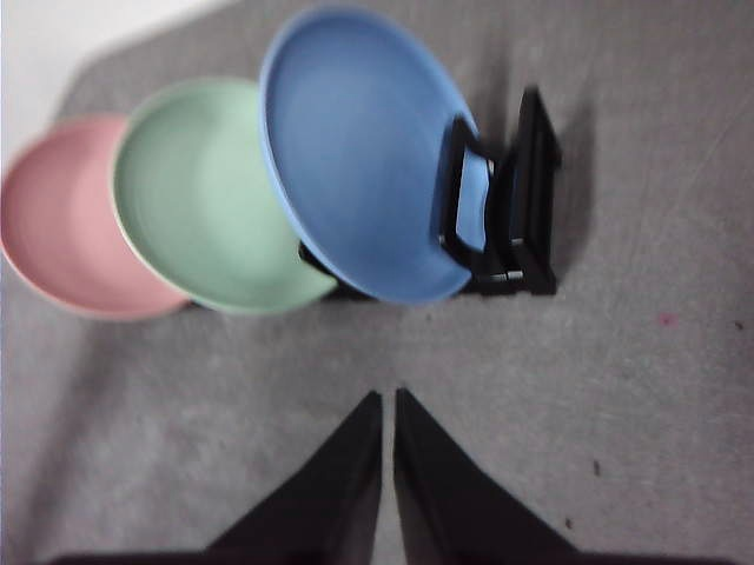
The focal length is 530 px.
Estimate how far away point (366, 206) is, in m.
0.355
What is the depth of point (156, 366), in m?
0.522
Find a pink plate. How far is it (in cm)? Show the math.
Location: (64, 244)
Edges: (48, 134), (109, 318)
Apparent size = √((109 − 48)² + (318 − 134)²) = 194 px
Physical size ≈ 18.2 cm
Depth = focal length × physical size / apparent size = 530 × 18.2 / 194 = 49.7 cm
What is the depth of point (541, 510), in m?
0.314
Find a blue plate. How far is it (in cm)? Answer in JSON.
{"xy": [359, 102], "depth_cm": 35.5}
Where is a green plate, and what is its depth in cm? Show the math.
Location: (200, 214)
Edges: (162, 92), (251, 313)
Apparent size = √((251 − 162)² + (313 − 92)²) = 238 px
Physical size ≈ 18.3 cm
Depth = focal length × physical size / apparent size = 530 × 18.3 / 238 = 40.8 cm
